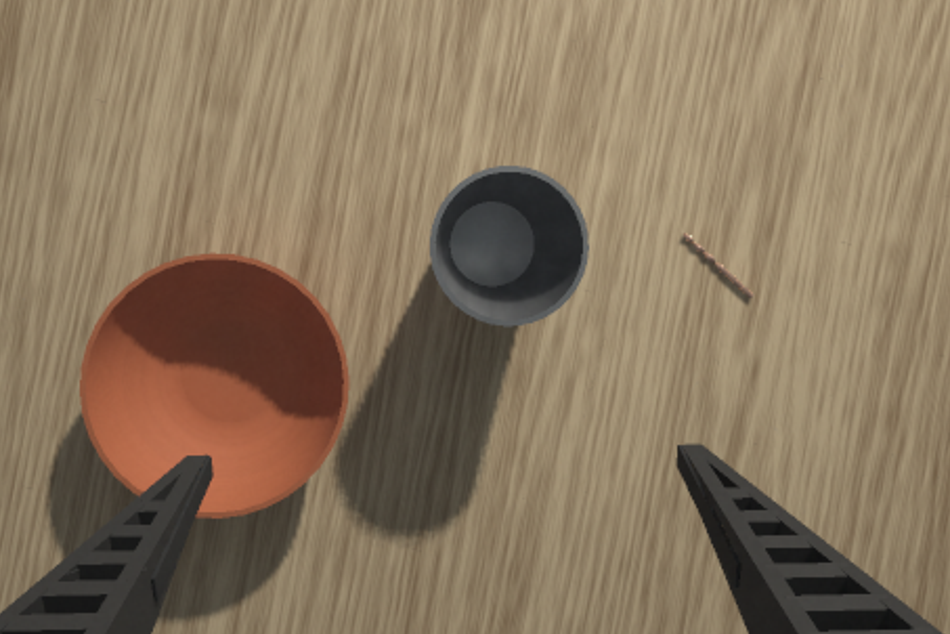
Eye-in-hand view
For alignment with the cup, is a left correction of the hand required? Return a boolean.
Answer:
False
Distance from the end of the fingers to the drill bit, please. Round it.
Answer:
14 in.
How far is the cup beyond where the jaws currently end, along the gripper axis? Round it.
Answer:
12 in.
